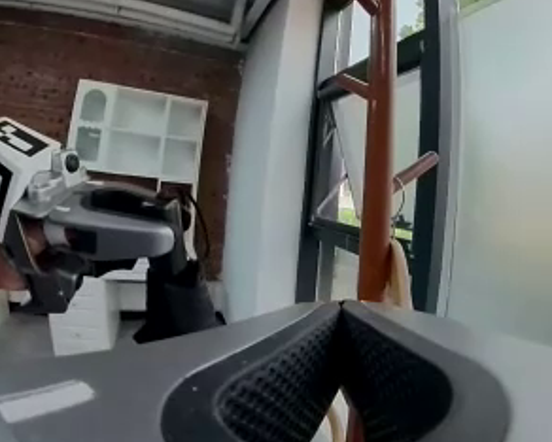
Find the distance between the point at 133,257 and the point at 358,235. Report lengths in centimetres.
Looks like 115.3 centimetres.
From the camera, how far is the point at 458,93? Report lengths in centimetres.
I'd estimate 80.7 centimetres.
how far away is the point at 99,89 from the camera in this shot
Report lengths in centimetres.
Maybe 194.6 centimetres.
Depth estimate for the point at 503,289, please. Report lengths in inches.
I'd estimate 28.1 inches.
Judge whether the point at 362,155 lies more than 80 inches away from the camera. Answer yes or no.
No
